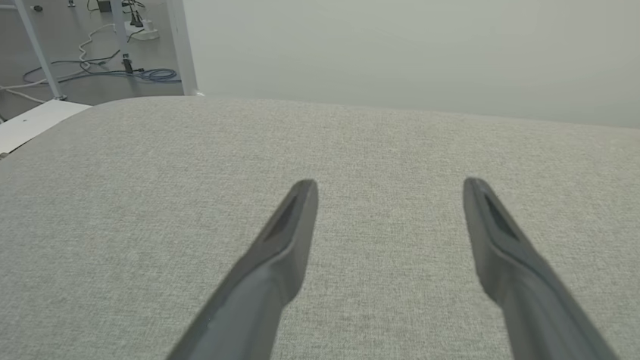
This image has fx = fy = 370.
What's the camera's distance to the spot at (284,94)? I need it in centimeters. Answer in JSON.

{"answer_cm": 73.2}

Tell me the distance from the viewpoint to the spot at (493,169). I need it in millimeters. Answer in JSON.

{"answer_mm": 331}

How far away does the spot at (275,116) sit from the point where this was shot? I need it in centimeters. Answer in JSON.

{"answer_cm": 42.9}

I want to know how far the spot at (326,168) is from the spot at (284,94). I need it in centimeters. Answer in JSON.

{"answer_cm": 43.3}

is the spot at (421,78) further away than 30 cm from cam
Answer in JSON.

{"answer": true}

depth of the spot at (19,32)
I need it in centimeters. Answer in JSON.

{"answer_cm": 186.7}

